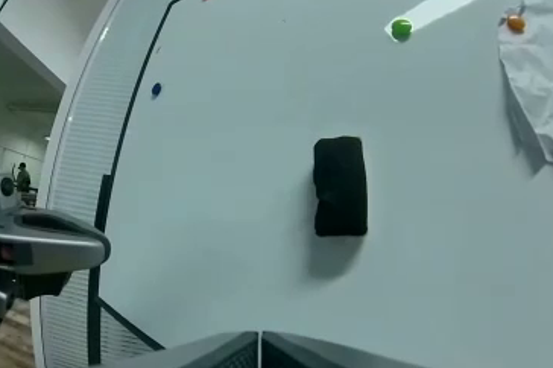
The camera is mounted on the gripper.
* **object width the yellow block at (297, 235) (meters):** yellow block not found
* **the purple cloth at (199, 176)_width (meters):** not visible
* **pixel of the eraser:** (341, 186)
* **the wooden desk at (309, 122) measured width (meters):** not in the image
